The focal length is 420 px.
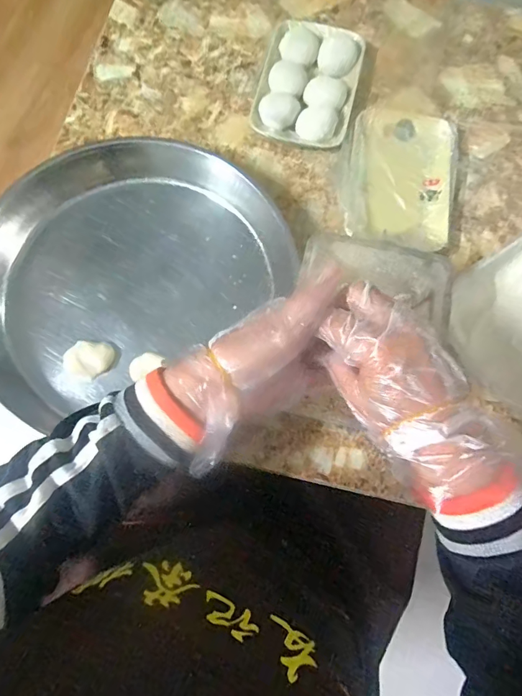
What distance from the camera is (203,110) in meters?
0.55

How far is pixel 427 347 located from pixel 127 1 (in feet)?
2.13

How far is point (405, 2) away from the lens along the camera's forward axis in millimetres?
592

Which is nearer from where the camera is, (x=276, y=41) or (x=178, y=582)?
(x=178, y=582)

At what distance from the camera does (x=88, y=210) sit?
50.1 cm

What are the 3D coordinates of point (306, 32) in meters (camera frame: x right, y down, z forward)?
(0.060, -0.414, 0.544)

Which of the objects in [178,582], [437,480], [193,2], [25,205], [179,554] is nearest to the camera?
[437,480]

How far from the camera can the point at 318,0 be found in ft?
1.94

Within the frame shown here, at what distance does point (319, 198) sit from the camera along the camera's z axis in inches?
20.38

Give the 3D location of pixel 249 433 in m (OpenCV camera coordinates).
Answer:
(-0.012, 0.091, 0.441)

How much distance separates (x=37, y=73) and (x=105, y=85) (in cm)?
81.6

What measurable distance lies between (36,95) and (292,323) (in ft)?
4.11

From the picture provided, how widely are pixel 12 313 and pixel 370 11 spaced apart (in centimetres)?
62.9

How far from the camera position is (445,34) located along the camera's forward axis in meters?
0.57

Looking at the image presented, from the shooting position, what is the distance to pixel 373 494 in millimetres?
429

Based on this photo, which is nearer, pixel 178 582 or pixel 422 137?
pixel 178 582

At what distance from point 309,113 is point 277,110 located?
0.133 feet

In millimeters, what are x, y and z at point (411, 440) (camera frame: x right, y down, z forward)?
(91, 56, 251)

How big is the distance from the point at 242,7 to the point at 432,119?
31.5cm

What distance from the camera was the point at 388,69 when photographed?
564mm

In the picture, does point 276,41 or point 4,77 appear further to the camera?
point 4,77

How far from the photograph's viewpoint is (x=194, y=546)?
1.355 feet

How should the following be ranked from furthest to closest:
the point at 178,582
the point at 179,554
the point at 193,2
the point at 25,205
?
1. the point at 193,2
2. the point at 25,205
3. the point at 179,554
4. the point at 178,582
